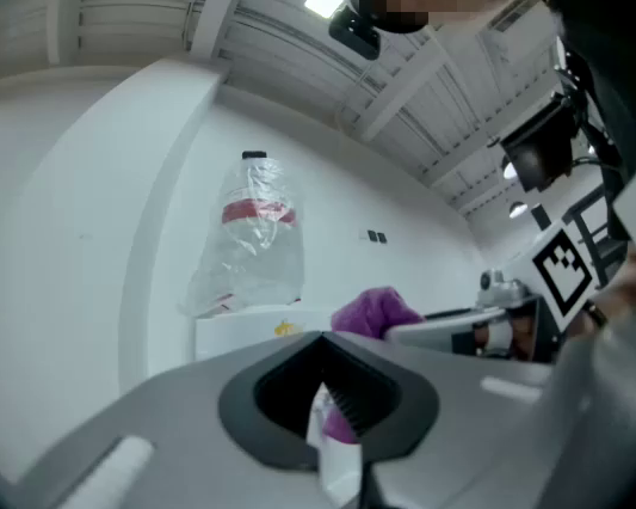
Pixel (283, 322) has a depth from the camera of 0.29 metres.
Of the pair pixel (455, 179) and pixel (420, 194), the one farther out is pixel (455, 179).
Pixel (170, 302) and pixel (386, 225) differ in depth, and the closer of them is pixel (170, 302).
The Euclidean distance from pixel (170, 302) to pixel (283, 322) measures 0.49 metres.
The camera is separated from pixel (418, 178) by 2.90 metres.
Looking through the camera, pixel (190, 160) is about 0.75 metres away.
